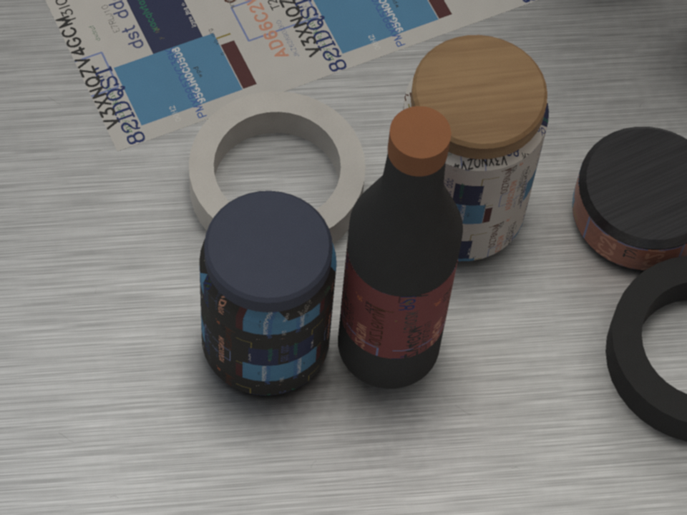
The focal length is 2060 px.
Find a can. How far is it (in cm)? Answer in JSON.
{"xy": [634, 197], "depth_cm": 121.7}
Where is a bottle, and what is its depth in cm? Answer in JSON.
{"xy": [401, 257], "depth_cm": 105.9}
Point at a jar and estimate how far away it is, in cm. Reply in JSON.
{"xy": [486, 132], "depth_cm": 112.1}
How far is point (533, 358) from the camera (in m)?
1.20
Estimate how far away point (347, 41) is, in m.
1.30
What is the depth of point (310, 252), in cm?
109.5
